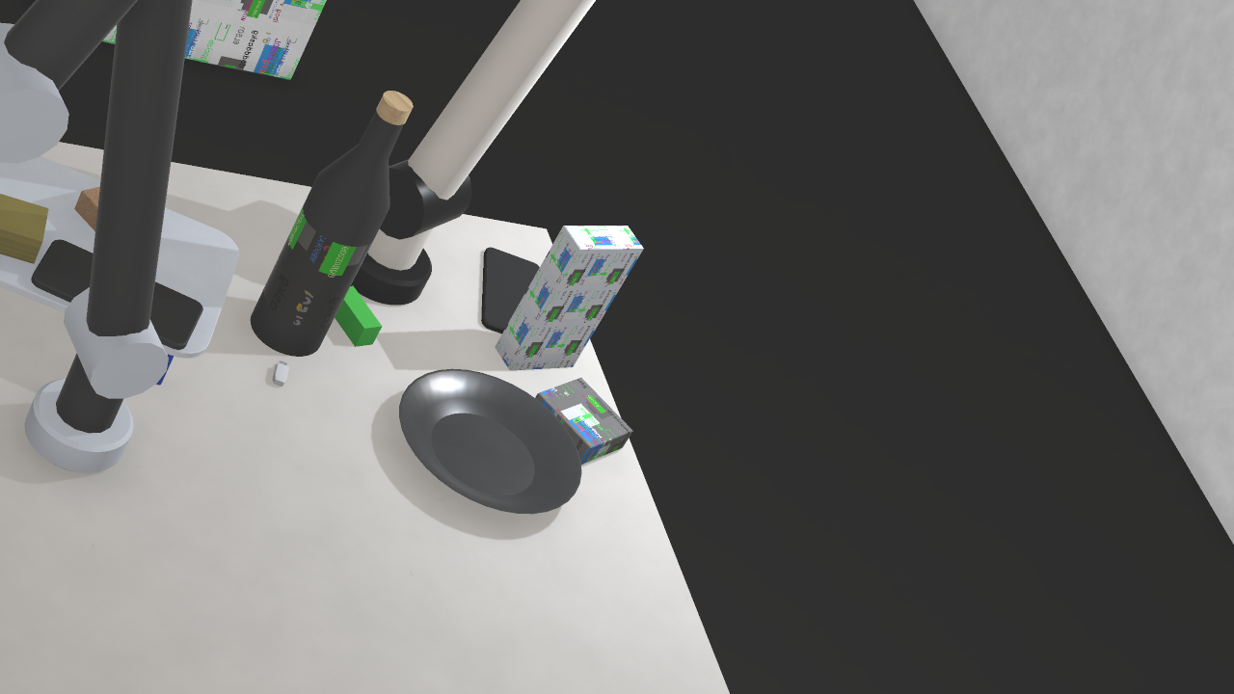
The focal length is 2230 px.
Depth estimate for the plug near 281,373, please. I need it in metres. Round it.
About 2.2 meters
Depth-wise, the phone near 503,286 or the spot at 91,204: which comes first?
The spot at 91,204
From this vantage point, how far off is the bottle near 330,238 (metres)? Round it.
About 2.1 meters
